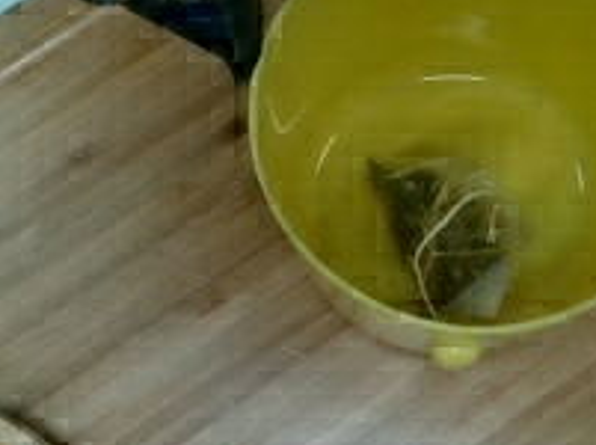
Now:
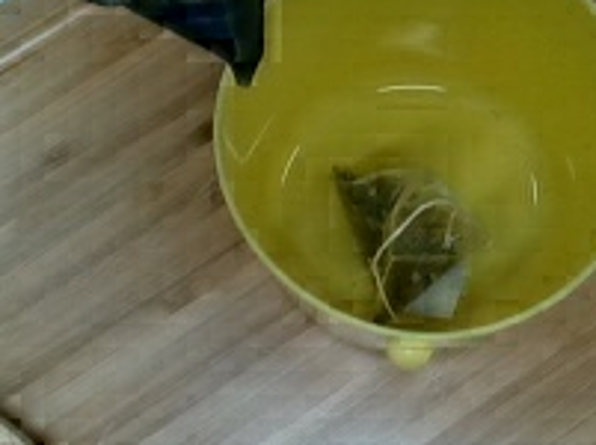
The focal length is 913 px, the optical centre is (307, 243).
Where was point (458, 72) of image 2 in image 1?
[497, 60]
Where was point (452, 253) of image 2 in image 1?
[496, 247]
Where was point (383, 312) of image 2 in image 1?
[426, 312]
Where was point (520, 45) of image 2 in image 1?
[565, 27]
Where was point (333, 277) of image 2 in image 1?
[370, 276]
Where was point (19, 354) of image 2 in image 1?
[44, 361]
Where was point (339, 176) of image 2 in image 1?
[374, 170]
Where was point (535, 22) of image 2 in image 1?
[582, 0]
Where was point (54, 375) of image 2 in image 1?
[81, 382]
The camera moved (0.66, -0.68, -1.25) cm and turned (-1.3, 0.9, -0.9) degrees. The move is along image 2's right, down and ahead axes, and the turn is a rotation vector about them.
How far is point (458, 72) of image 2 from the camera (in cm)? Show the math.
Same point in image 1: (497, 60)
Lens distortion: small
Corrected for the turn = (497, 60) rotated by (1.3, -0.9, 0.9) degrees = (486, 42)
Parallax in y = 42 - 72 = -30 px
Pixels from centre = 42 - 243 = -201 px
Depth = (focal length * move down - pixels from centre * move ahead) / parallax = (913 * (-0.68) - (-201) * (-1.25)) / (-30) = (-620.84 - 251.25) / (-30) = -872.09 / (-30) = 29.1 cm
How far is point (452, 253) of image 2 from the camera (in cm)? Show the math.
Same point in image 1: (496, 247)
Lens distortion: small
Corrected for the turn = (496, 247) rotated by (1.3, -0.9, 0.9) degrees = (481, 229)
Parallax in x = 481 - 452 = 29 px
Pixels from centre = 481 - 307 = 174 px
Depth = (focal length * move right - pixels from centre * move ahead) / parallax = (913 * 0.66 - 174 * (-1.25)) / 29 = (602.58 - (-217.5)) / 29 = 820.08 / 29 = 28.3 cm
